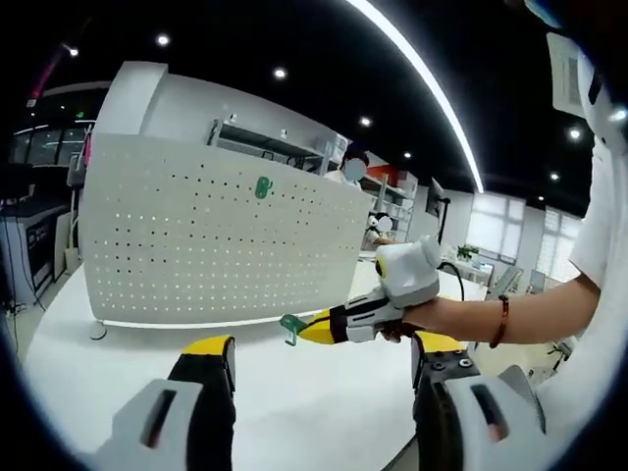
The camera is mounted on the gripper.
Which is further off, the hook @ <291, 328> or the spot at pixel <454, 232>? the spot at pixel <454, 232>
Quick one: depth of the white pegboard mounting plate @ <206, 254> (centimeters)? around 35.7 cm
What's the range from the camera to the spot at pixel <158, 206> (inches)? around 11.0 in
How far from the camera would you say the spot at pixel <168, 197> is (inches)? around 11.3 in
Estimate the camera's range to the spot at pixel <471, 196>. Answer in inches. around 177.1 in
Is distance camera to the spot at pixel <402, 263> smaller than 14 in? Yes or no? yes
